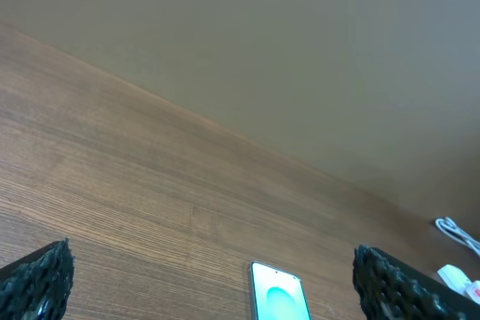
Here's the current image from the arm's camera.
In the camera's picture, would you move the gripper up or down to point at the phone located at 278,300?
down
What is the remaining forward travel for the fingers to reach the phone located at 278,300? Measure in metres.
0.15 m
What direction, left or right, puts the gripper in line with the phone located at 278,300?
right
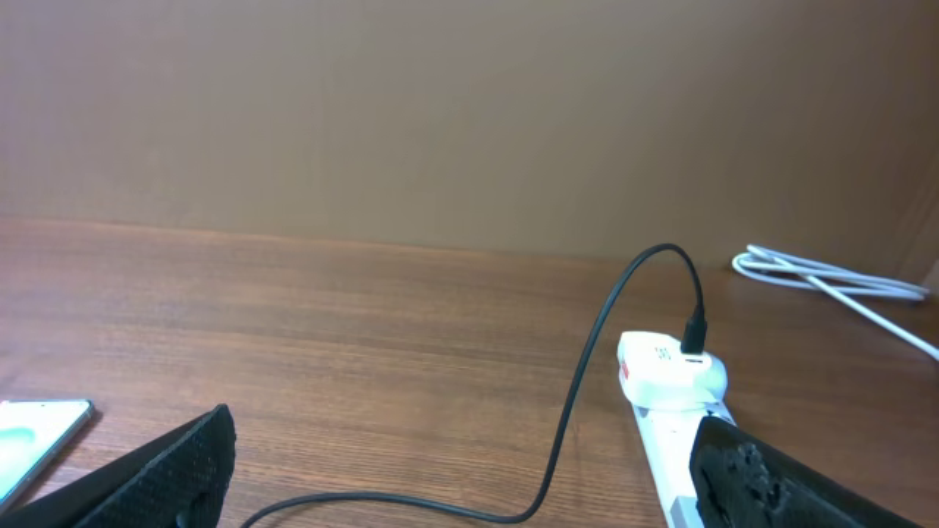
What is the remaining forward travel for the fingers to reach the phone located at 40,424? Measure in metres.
0.17 m
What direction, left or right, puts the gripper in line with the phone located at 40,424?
left
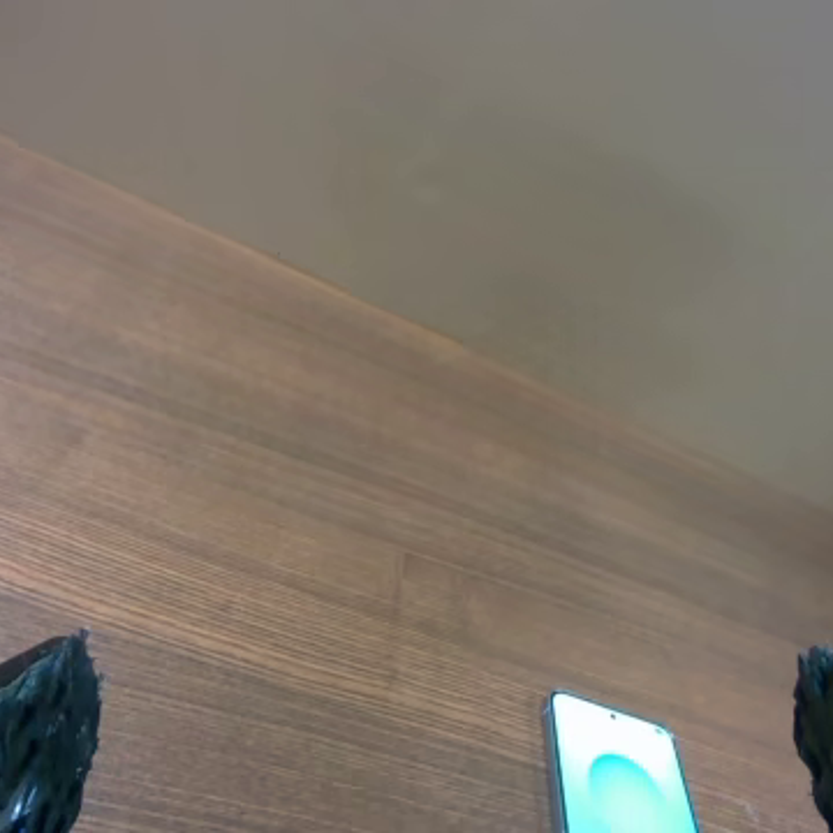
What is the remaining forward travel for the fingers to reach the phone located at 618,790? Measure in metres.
0.15 m
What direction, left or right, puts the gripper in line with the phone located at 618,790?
right
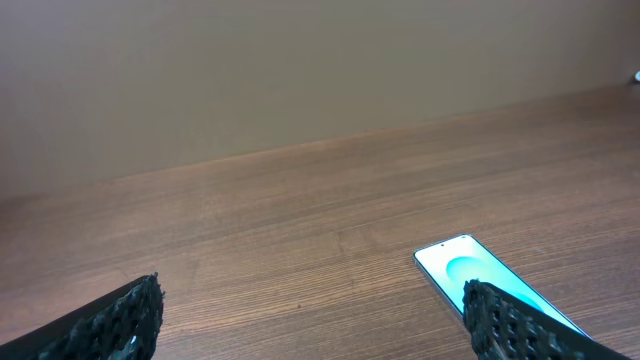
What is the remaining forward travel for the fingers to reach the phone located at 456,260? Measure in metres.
0.18 m
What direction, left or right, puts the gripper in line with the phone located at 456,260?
right
